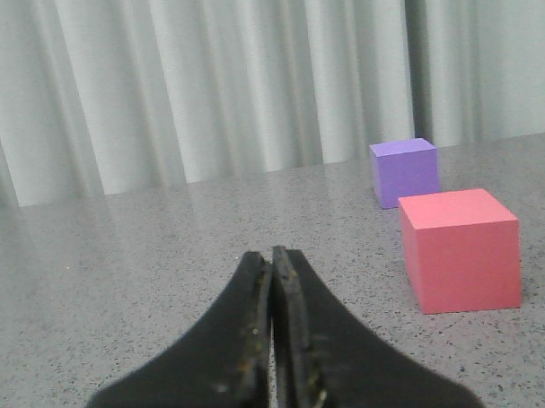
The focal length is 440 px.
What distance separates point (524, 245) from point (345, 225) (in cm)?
16.0

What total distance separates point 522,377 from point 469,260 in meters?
0.071

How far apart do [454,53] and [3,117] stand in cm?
71.0

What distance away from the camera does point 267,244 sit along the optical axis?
44.1 centimetres

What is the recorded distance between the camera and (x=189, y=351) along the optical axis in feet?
0.234

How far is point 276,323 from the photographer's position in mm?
110

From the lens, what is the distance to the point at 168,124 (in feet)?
2.358

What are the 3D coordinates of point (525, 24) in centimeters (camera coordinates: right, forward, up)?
(36.6, 63.1, 26.0)

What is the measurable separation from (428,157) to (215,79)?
0.382 metres

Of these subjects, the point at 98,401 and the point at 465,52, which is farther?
the point at 465,52

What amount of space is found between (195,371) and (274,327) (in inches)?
2.00

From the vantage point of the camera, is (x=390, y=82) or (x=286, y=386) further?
(x=390, y=82)

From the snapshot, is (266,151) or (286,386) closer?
(286,386)

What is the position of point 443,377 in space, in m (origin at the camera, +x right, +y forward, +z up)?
(0.025, 0.066, -0.025)

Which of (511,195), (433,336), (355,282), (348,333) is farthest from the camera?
(511,195)

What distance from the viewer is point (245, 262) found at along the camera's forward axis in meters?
0.113

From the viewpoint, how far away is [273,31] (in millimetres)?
660

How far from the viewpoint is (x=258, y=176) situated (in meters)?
0.703

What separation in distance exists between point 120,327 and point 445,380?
31.4cm

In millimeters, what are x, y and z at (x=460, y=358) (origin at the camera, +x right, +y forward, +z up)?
(104, 252, -85)

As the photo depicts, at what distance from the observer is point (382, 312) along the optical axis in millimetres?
304

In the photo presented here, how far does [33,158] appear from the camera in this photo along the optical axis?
0.735 m

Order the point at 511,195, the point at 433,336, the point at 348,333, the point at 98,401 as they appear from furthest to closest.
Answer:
the point at 511,195, the point at 433,336, the point at 348,333, the point at 98,401
